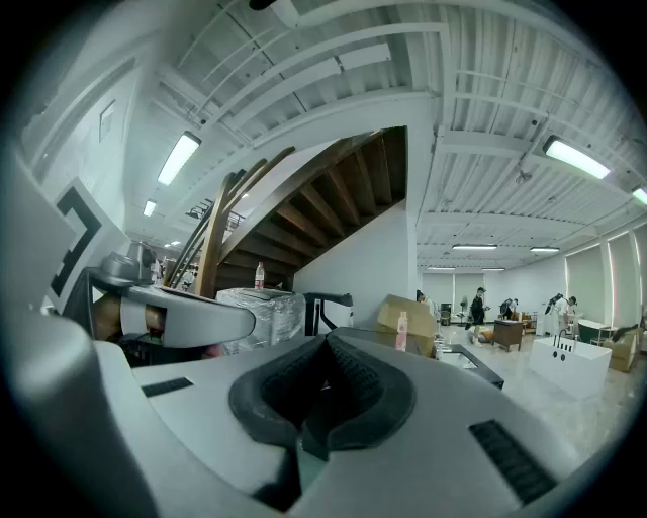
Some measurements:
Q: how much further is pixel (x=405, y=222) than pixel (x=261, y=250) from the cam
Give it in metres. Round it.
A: ~0.4 m
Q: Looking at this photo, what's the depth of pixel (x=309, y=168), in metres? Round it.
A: ~1.1 m
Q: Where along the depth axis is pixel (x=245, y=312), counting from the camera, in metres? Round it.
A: ~0.1 m
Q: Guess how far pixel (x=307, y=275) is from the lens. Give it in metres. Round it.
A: ~2.4 m
